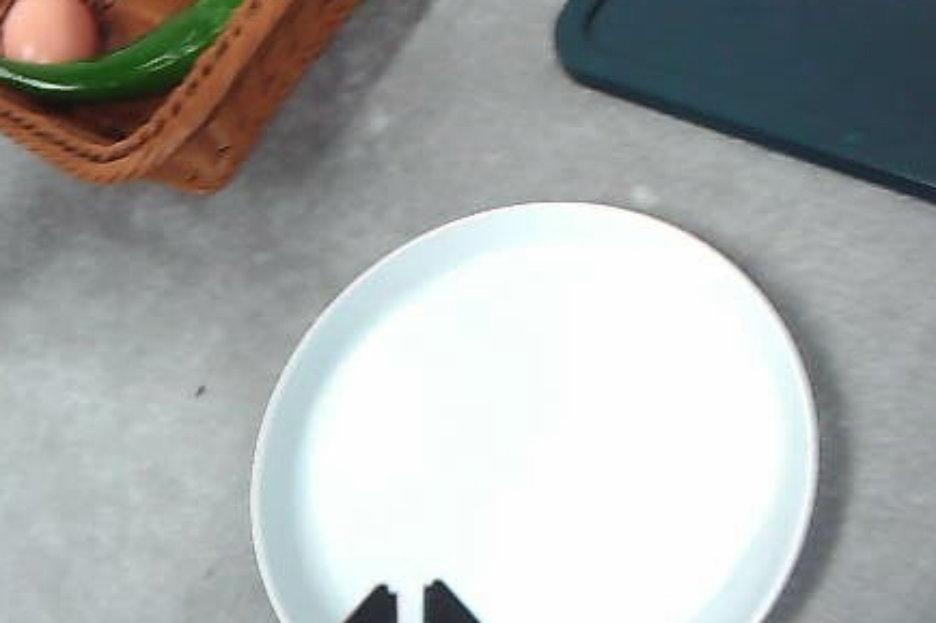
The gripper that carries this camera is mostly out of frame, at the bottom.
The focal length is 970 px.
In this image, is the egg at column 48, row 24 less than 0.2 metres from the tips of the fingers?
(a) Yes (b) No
b
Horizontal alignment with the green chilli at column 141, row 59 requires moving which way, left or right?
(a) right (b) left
b
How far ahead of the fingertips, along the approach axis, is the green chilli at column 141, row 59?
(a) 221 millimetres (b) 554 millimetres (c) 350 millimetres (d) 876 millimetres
c
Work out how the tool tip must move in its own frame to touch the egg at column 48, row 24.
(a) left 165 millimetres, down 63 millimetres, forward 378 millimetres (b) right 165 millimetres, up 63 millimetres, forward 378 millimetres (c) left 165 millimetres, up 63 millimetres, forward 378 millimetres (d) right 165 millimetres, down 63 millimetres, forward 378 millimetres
c
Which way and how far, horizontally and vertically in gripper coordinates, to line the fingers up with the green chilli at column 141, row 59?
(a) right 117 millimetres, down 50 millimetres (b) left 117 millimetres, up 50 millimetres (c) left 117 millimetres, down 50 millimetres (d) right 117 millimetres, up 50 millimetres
b
